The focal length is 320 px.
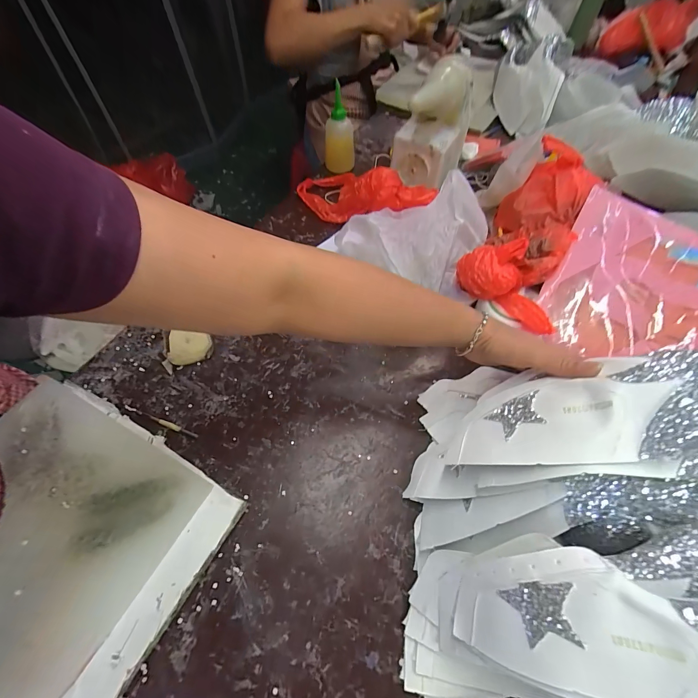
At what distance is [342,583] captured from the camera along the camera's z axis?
0.34 metres

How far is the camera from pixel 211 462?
40.0 centimetres

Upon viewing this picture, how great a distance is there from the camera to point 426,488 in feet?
1.17

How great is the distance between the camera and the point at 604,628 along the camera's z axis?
213 mm

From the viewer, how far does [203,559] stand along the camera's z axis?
1.078 feet

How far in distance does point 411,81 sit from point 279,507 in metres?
1.17

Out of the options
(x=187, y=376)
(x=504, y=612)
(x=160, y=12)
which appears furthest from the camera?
(x=160, y=12)

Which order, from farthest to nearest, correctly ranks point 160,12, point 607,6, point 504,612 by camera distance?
point 160,12 → point 607,6 → point 504,612

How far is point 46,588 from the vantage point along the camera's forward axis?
0.972 feet

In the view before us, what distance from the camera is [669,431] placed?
23.5 cm

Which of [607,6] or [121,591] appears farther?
[607,6]

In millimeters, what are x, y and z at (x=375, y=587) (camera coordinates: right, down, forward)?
(27, 248, 335)

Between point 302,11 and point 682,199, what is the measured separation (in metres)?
0.95

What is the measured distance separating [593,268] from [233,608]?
0.60 meters

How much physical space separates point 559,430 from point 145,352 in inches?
21.04

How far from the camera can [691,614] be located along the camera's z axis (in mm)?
191

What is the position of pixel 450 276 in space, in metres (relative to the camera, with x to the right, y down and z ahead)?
(0.159, -0.114, 0.502)

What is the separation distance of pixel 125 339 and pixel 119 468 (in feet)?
0.74

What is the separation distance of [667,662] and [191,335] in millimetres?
544

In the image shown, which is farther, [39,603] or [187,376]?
[187,376]

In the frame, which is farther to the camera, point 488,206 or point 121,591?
point 488,206

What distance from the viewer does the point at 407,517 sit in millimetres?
369

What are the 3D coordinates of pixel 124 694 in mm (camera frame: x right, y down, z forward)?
(-204, 314, 293)
